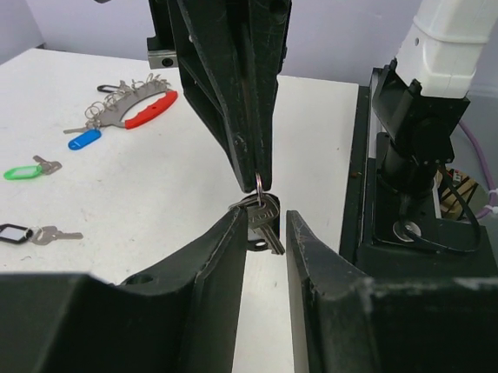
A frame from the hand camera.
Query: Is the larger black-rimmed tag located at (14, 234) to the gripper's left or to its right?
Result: left
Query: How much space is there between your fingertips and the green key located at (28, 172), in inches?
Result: 17.2
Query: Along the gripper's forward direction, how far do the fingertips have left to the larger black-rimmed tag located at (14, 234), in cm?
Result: 10.2
